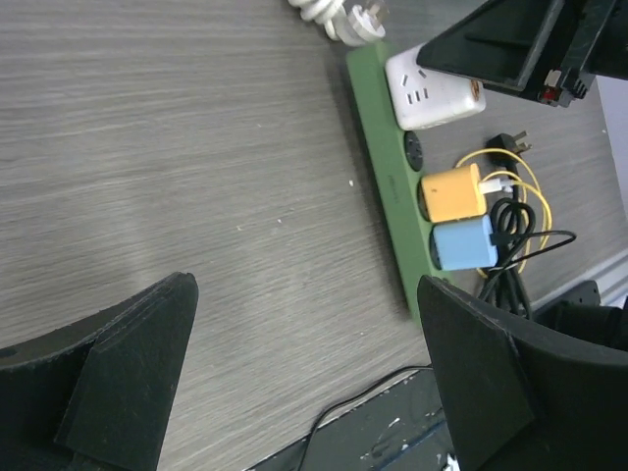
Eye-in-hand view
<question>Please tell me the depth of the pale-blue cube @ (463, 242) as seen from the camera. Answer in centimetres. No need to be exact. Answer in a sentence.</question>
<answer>From the viewpoint of this photo, the pale-blue cube @ (463, 242) is 32 centimeters away.</answer>
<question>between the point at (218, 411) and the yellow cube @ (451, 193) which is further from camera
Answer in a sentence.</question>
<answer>When the point at (218, 411) and the yellow cube @ (451, 193) are compared by camera distance, the farther is the yellow cube @ (451, 193).</answer>
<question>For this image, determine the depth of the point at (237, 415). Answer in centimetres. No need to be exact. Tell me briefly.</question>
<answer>The depth at the point at (237, 415) is 28 centimeters.</answer>
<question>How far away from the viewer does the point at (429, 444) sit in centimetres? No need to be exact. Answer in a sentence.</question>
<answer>From the viewpoint of this photo, the point at (429, 444) is 36 centimeters away.</answer>
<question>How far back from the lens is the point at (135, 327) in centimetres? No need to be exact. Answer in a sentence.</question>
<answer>From the viewpoint of this photo, the point at (135, 327) is 10 centimeters away.</answer>
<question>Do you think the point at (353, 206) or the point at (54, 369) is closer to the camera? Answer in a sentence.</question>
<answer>Measured from the camera, the closer of the point at (353, 206) and the point at (54, 369) is the point at (54, 369).</answer>
